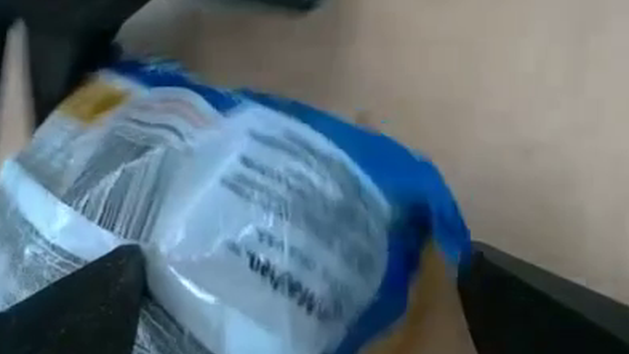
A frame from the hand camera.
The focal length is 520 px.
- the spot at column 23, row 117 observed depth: 16.6 cm
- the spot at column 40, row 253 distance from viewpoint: 10.5 cm
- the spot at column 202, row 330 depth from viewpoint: 9.5 cm
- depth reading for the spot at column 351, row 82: 11.7 cm
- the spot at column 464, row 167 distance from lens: 10.6 cm
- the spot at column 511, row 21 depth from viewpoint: 10.6 cm
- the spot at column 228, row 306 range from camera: 9.4 cm
